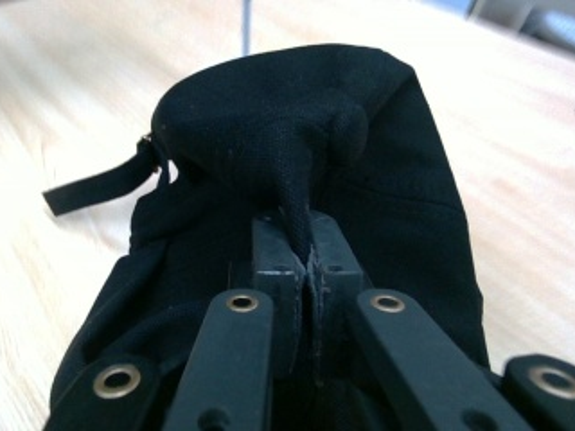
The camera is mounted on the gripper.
Compare the depth of the spot at (90, 336) and the spot at (441, 36); which is closer to the camera?
[A] the spot at (90, 336) [B] the spot at (441, 36)
[A] the spot at (90, 336)
Compare the depth of the spot at (218, 105) and the spot at (207, 239); which is closer to the camera?
[A] the spot at (207, 239) [B] the spot at (218, 105)
[B] the spot at (218, 105)
Compare the depth of the spot at (160, 228) and the spot at (227, 176); which is closer to the camera?
[A] the spot at (160, 228) [B] the spot at (227, 176)
[B] the spot at (227, 176)
Any idea how far the spot at (207, 239) is from the spot at (353, 324)?
[A] 10.3 centimetres [B] 17.9 centimetres
[A] 10.3 centimetres
How far off is the spot at (353, 324) from whoever took this picture?
[A] 4.8 centimetres [B] 7.3 centimetres
[B] 7.3 centimetres
what's the real distance the spot at (227, 176) to the spot at (441, 36)
[A] 84.2 centimetres [B] 41.0 centimetres
[B] 41.0 centimetres
Give me the direct distance from the spot at (90, 336) to the spot at (218, 105).
[A] 10.4 centimetres [B] 16.8 centimetres
[A] 10.4 centimetres
